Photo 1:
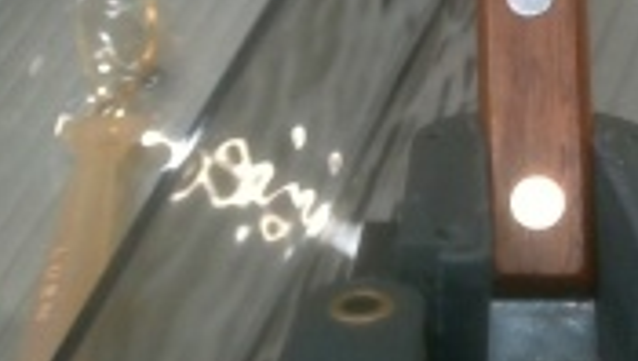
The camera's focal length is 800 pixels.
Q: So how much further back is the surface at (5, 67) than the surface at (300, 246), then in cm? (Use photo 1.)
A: 7.0
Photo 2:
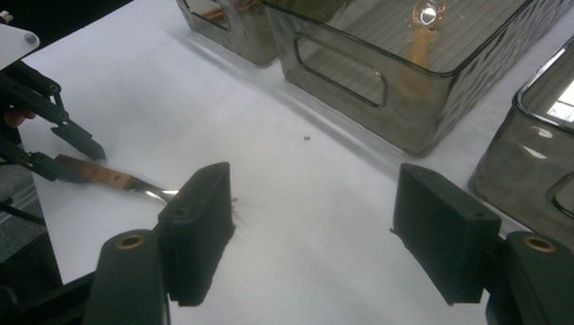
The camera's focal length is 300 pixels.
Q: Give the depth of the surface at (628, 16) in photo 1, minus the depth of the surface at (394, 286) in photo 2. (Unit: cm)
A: 6.0
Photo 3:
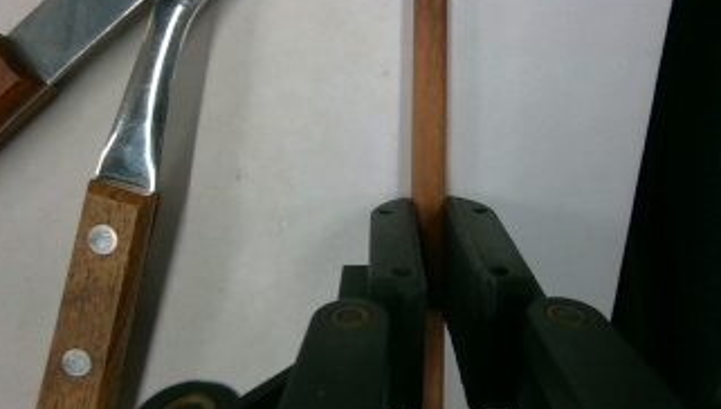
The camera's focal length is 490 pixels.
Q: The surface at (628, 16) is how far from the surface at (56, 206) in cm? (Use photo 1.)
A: 18.2
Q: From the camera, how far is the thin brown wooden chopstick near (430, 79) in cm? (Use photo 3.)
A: 10.5
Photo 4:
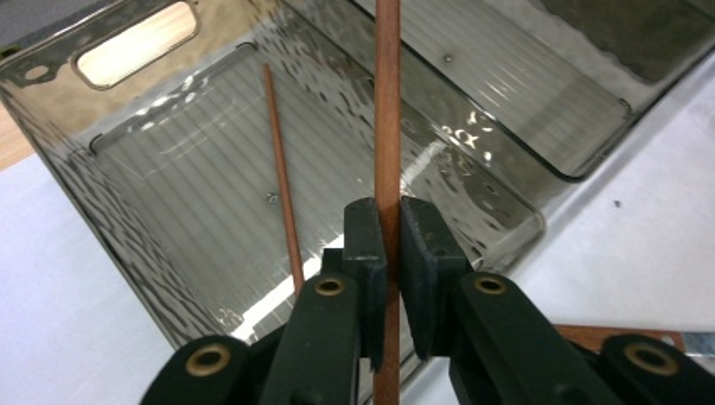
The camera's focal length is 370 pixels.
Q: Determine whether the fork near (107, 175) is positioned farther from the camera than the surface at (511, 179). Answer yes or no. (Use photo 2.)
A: Yes.
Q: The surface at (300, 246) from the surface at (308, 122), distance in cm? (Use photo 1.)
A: 3.6
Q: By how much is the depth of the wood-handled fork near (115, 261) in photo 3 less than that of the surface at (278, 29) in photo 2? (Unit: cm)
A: 12.7
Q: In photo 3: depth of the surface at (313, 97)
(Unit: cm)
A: 10.8
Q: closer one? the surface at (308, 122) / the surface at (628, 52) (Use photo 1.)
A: surface at (308, 122)
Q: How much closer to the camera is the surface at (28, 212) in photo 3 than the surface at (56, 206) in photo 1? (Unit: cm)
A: 14.1
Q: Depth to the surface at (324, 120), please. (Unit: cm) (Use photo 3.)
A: 10.8
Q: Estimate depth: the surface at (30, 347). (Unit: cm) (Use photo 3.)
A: 11.6
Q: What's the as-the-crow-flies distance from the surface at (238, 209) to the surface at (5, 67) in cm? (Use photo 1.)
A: 14.0
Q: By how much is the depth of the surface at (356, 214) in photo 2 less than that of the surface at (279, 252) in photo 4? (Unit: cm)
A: 3.9
